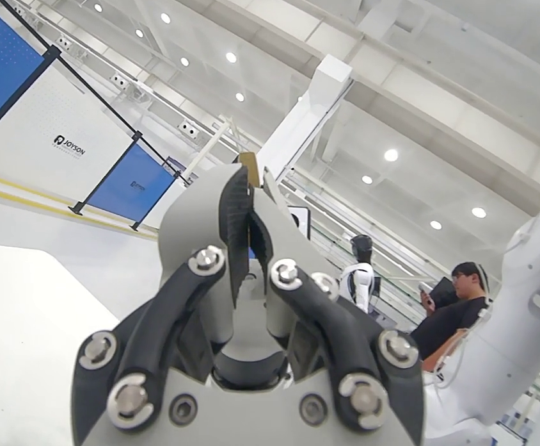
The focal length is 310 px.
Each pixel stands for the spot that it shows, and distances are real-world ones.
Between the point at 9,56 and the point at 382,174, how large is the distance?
21.486ft

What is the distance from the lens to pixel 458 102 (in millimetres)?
5055

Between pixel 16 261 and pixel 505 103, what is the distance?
6.603 m

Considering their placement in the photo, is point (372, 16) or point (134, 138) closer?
point (134, 138)

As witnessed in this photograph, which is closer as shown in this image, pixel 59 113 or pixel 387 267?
pixel 59 113

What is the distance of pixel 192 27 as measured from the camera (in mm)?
6184

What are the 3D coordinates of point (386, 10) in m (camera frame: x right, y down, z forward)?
(1.986, -3.568, 4.817)

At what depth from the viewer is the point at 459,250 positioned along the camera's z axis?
6.972 meters

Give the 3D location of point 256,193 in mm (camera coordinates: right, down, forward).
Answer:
(-6, -13, 140)

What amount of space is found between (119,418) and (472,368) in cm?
54.0

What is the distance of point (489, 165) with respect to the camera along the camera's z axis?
5.321 metres

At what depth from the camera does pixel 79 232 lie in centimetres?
276.2

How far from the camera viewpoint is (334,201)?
289.34 inches

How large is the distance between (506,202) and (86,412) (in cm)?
690.4

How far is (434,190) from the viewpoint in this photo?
20.725 ft

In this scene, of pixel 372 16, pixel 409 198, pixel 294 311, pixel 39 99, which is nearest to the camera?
pixel 294 311

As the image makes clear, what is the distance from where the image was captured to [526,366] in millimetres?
424

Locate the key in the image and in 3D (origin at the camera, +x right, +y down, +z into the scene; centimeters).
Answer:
[252,168], at (-0.8, -2.6, 14.4)
